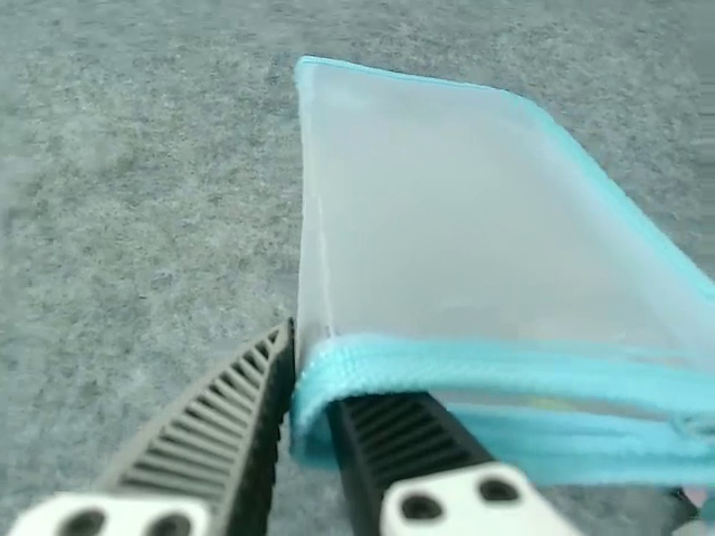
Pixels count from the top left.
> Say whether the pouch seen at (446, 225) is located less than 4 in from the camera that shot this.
No
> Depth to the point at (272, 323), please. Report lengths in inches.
8.0 in
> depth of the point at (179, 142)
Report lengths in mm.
240 mm
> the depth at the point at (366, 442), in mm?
89 mm
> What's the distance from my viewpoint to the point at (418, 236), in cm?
21.3 cm
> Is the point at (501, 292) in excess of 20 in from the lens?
No
